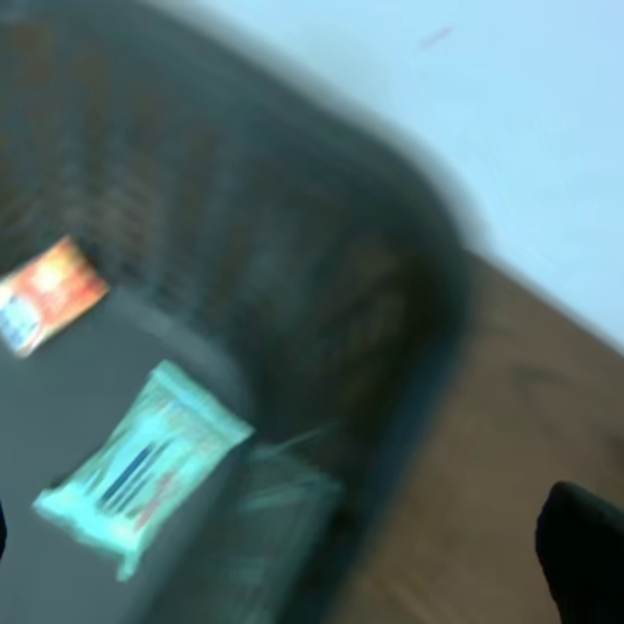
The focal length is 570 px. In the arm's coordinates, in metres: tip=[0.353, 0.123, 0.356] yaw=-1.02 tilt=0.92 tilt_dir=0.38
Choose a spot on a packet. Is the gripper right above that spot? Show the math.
Packet: pixel (115, 501)
Where the gripper would land: (153, 564)
Error right in the image: about -0.030 m
Error up in the image: about 0.039 m
Image right, in the arm's axes = (cos(yaw), sin(yaw)) = (cos(-1.02), sin(-1.02)) = (0.523, -0.852)
Image up, in the arm's axes = (-sin(yaw), cos(yaw)) = (0.852, 0.523)
Move = error right * image right + error up * image up = -0.030 * (0.523, -0.852) + 0.039 * (0.852, 0.523) = (0.018, 0.046) m
Goal = tip + move = (0.353, 0.123) + (0.018, 0.046) = (0.371, 0.169) m
Distance to move = sqrt(0.018^2 + 0.046^2) = 0.049 m
Lined up (within 0.02 m)? 0.049 >= 0.02, so no
